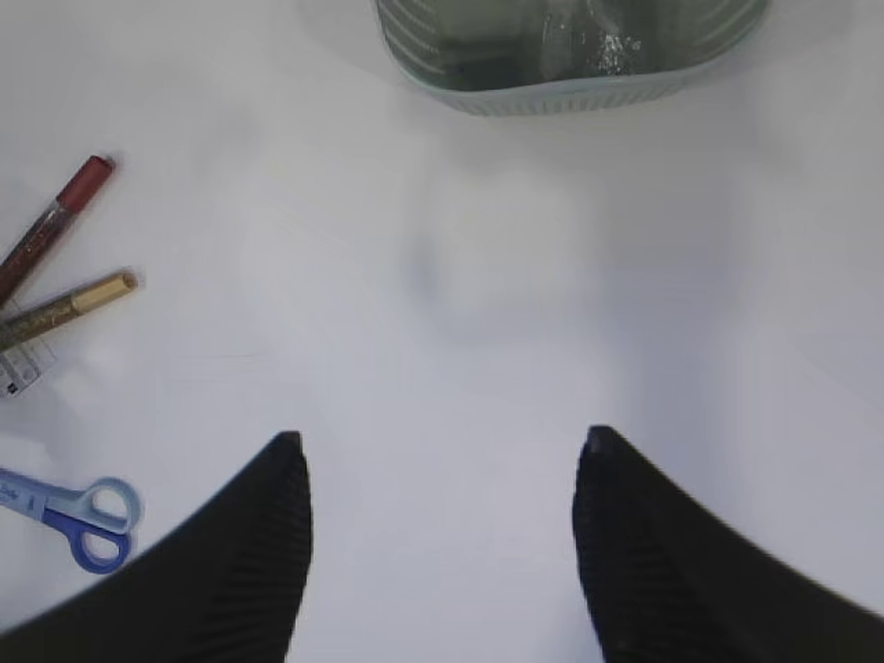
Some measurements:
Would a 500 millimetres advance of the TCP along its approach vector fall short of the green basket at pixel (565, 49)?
no

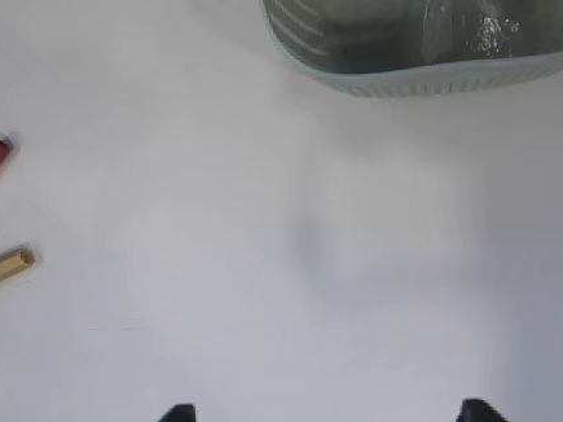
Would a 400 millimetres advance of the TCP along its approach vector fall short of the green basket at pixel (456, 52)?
no

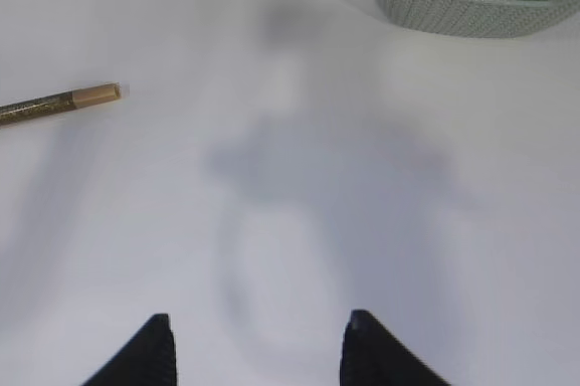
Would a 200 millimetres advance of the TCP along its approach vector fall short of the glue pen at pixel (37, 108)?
yes

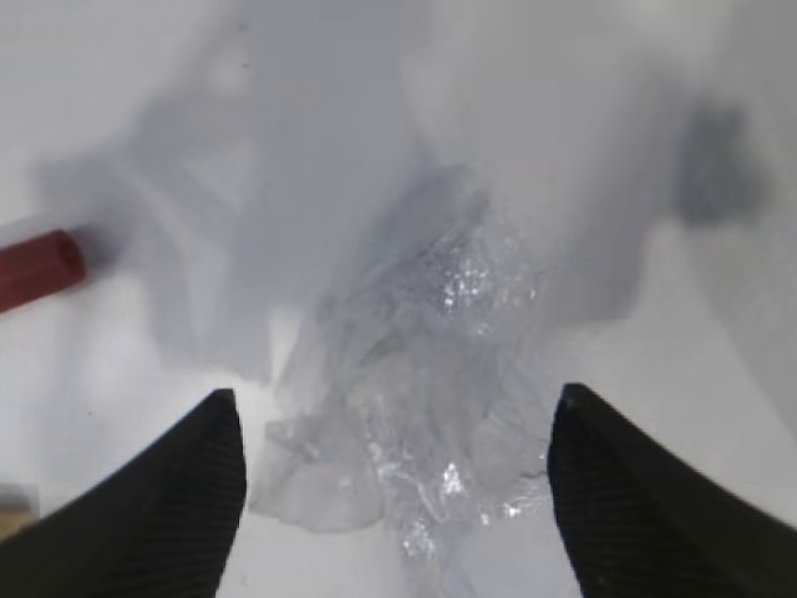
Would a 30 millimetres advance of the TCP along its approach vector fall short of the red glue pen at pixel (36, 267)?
no

